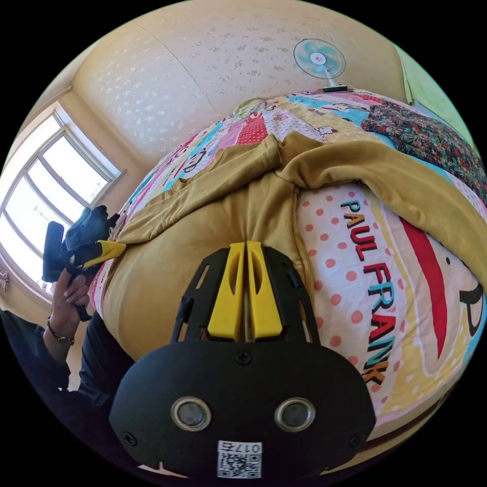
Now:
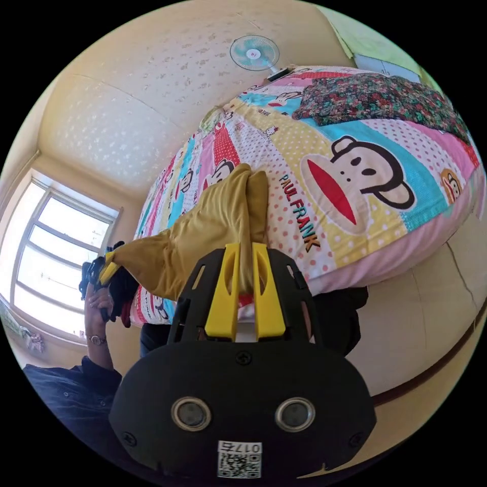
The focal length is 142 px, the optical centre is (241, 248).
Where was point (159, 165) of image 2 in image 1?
[177, 138]
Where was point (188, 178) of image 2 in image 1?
[198, 158]
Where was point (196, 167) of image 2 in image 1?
[211, 148]
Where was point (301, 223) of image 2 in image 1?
[376, 326]
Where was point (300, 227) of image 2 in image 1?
[370, 335]
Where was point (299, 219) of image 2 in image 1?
[375, 314]
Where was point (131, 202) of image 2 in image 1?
[137, 167]
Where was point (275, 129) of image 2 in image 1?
[333, 130]
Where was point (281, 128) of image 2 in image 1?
[343, 132]
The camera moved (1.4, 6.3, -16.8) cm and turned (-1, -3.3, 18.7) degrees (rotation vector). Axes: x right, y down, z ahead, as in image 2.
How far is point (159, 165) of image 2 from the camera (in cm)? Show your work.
Same point in image 1: (177, 138)
Lens distortion: too large to triangulate
Depth by eye: about 153.6 cm
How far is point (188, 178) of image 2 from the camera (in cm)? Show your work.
Same point in image 1: (198, 158)
Lens distortion: too large to triangulate
Depth by eye: about 74.4 cm
